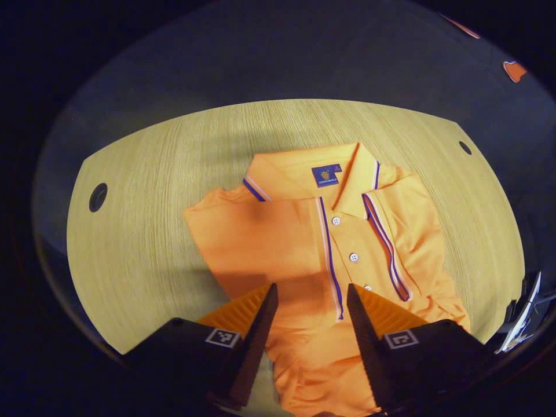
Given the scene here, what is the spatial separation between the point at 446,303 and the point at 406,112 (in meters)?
0.469

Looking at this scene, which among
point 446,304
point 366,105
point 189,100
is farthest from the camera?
point 366,105

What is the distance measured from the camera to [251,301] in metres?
0.119

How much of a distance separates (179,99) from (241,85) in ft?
0.363

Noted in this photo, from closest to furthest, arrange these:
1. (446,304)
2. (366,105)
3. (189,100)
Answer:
(446,304)
(189,100)
(366,105)

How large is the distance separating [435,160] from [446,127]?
0.833 ft

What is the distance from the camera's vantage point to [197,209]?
19.5 cm

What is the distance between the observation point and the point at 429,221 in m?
0.187

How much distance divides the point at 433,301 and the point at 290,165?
0.271 metres

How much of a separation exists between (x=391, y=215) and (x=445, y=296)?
6.11 inches

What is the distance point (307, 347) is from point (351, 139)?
1.059 feet

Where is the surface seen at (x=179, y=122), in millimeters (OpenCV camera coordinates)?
(-182, -170, 262)

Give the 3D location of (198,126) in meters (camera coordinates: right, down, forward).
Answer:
(-0.136, -0.149, 0.256)

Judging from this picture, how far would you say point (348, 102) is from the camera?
0.986ft

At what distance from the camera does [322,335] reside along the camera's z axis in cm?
14.5

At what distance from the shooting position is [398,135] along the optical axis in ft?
0.881

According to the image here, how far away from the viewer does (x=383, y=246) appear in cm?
18.3

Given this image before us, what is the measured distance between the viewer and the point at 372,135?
10.33 inches

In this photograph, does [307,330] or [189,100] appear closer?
[307,330]

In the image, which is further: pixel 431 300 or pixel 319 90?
pixel 319 90

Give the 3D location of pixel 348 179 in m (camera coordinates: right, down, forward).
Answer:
(0.085, -0.041, 0.211)

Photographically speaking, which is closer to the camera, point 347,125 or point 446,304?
point 446,304

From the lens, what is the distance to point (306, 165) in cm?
22.0
